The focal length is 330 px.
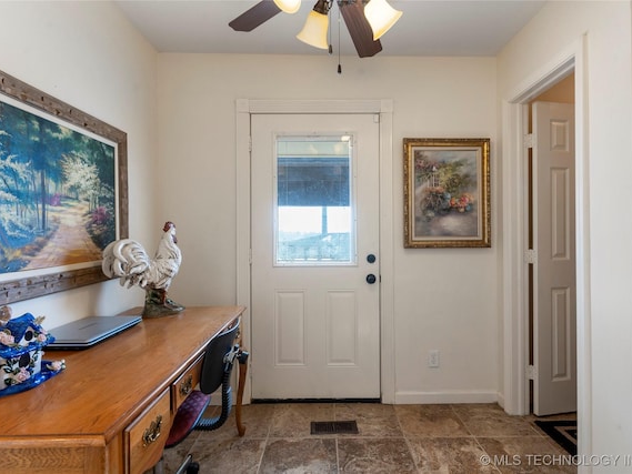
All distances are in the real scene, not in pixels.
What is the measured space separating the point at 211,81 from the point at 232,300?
152 centimetres

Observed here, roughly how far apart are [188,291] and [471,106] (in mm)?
2371

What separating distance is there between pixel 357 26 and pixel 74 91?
1.29 meters

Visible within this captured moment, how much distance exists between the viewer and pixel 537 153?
2.06 metres

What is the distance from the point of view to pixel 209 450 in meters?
1.87

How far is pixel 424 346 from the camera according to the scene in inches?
91.1

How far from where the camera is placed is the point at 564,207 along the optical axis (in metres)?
2.10

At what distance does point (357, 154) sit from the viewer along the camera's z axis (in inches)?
90.8

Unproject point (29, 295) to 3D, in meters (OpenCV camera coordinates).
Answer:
(-1.06, 0.22, 1.27)

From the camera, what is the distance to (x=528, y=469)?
5.45ft

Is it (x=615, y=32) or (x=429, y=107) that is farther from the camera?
(x=429, y=107)

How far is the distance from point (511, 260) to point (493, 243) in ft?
0.65

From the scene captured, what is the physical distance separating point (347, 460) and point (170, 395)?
3.66 ft

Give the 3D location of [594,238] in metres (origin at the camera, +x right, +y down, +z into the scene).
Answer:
(1.24, 0.00, 1.43)

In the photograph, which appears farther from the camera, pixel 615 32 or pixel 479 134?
pixel 479 134

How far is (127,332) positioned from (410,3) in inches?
85.6

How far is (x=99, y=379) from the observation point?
1.02m

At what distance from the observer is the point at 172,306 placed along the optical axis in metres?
1.83

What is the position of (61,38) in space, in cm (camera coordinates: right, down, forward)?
(-109, -86, 147)

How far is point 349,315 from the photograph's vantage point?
7.65ft

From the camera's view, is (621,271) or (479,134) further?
(479,134)
